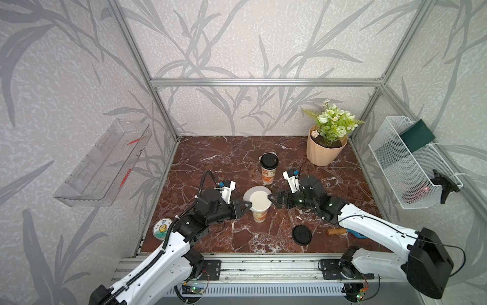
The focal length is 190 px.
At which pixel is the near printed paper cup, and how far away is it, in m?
(268, 175), 0.919 m
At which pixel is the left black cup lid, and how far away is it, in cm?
(268, 161), 88.1 cm
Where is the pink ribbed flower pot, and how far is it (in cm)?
(319, 152), 97.2 cm
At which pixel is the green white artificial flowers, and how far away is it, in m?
(333, 123), 0.855 m
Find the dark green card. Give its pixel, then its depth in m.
(415, 137), 0.733 m
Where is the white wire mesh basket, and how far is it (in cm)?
(424, 174), 61.0 cm
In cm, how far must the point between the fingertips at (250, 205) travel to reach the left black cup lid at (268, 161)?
23.3
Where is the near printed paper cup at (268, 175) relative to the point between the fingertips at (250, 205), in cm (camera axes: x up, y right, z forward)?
10.0, 8.4, 17.5
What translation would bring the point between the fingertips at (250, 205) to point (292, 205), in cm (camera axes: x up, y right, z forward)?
1.0, 16.1, -3.1
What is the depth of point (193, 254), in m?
0.672
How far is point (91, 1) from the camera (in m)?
0.643
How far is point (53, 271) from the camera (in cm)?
52.9
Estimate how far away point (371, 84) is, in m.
0.960
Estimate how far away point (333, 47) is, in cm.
85.7
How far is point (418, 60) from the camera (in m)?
0.778
